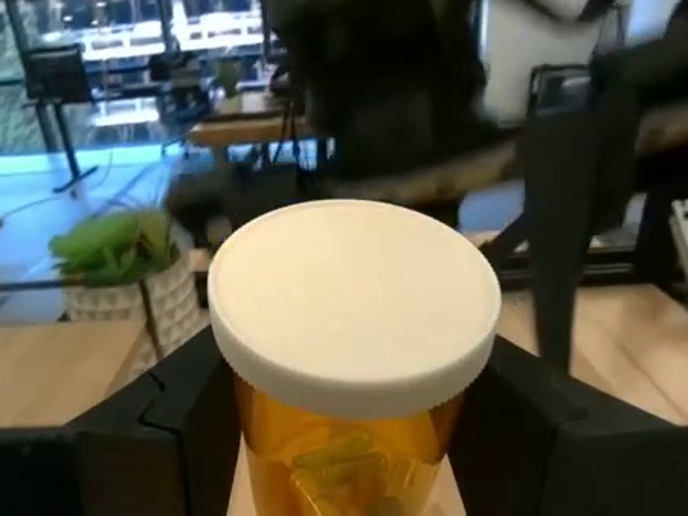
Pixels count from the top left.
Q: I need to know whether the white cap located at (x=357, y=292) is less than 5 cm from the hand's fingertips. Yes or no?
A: yes
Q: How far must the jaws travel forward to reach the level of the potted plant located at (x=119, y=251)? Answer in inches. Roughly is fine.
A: About 14 in, forward only.
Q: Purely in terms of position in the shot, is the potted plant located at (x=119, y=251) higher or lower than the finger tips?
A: The potted plant located at (x=119, y=251) is higher in the shot.
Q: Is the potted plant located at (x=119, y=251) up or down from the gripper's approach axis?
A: The gripper should go down.
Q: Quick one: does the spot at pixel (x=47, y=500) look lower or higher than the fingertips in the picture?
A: The spot at pixel (x=47, y=500) is lower in the picture.
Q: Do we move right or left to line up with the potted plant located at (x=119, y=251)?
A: Left, no doubt.
